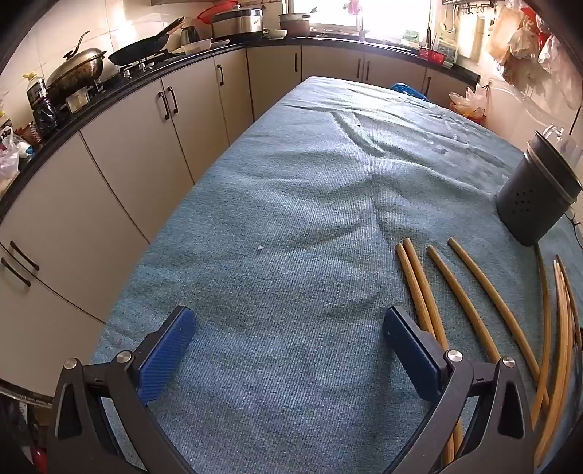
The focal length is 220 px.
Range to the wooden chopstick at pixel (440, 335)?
approximately 9.7 cm
